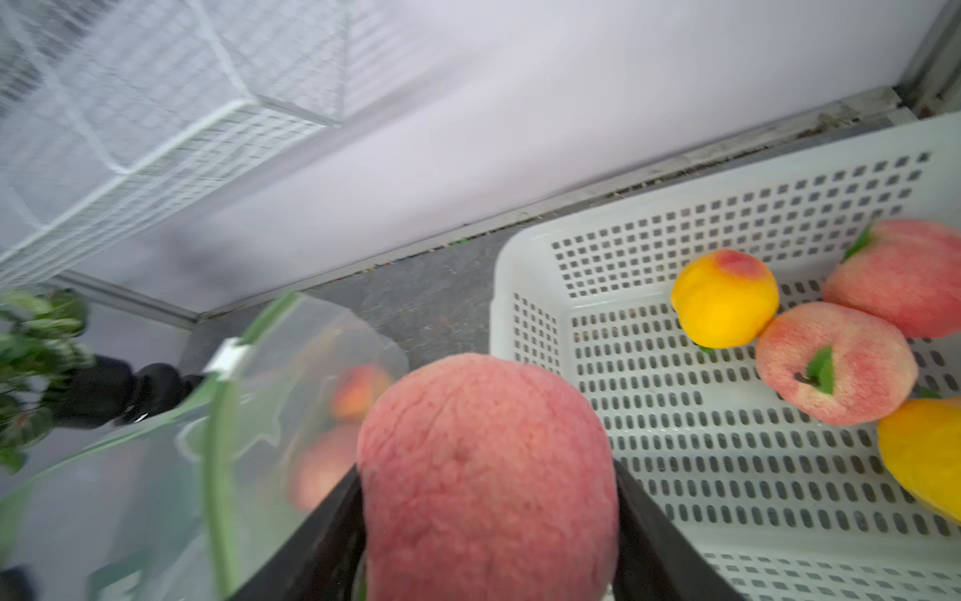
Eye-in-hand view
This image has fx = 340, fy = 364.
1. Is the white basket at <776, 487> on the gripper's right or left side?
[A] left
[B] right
B
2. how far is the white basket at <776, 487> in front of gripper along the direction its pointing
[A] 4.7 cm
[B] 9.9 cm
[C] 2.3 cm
B
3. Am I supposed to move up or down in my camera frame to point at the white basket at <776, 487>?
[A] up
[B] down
B
